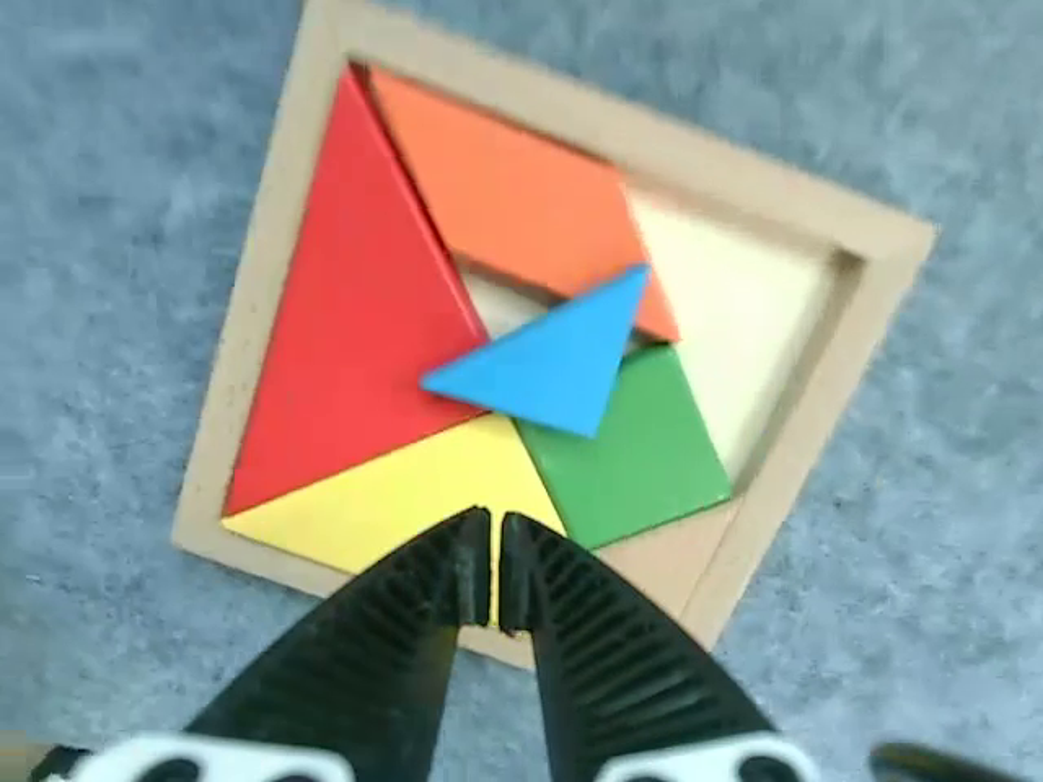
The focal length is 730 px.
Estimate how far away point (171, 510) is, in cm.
16.8
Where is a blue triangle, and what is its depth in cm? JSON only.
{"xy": [546, 359], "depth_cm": 13.8}
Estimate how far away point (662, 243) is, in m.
0.145
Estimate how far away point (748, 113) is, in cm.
13.8
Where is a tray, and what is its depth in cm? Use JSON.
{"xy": [890, 276], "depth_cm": 13.9}
